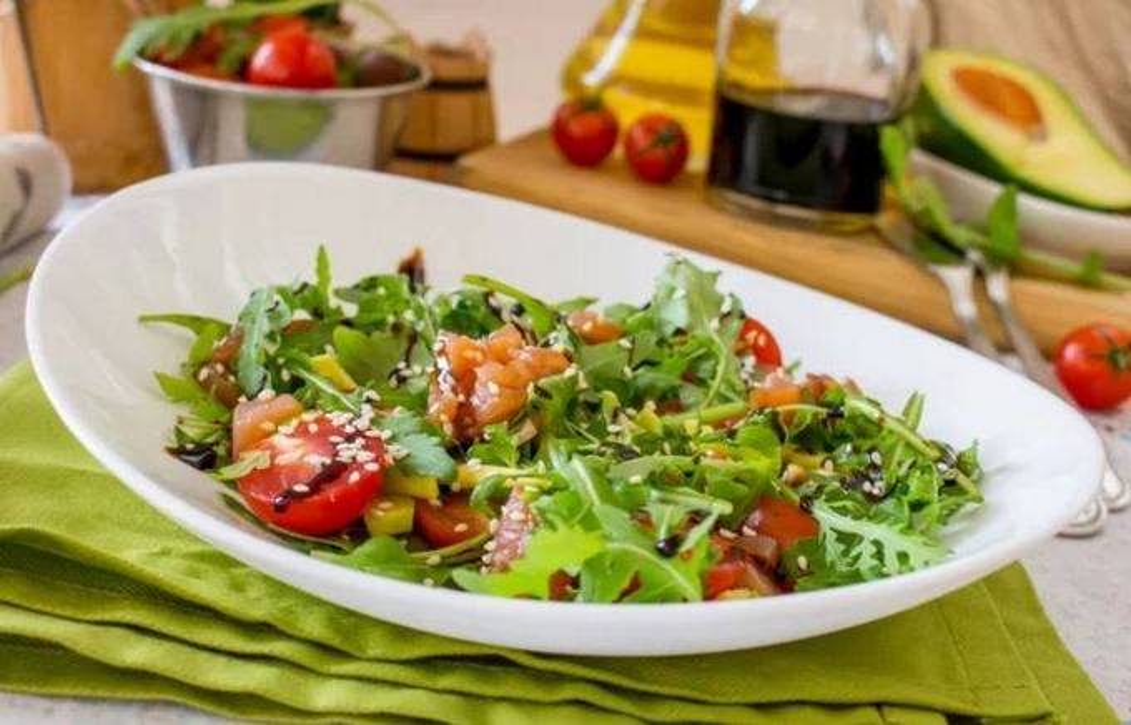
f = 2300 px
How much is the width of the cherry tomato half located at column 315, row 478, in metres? approximately 0.035 metres
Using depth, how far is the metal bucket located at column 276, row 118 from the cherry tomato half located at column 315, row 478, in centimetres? approximately 28.9 centimetres
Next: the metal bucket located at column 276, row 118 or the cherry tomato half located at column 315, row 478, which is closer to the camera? the cherry tomato half
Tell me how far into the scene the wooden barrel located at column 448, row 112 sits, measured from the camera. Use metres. approximately 0.916 metres
